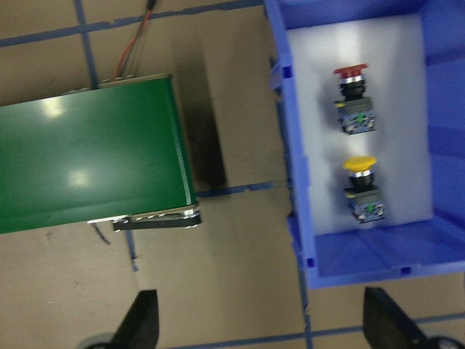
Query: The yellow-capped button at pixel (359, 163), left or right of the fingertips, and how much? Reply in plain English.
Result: The arm's lateral step to align the jaws with the yellow-capped button at pixel (359, 163) is 13.6 cm right.
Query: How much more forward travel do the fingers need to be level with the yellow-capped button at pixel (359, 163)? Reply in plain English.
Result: In the pointing direction, the distance still to close between the jaws and the yellow-capped button at pixel (359, 163) is 24.8 cm.
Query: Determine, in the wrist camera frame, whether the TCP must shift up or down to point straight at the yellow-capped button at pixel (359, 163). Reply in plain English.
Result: To be aimed dead at the yellow-capped button at pixel (359, 163), I should move in my camera view up.
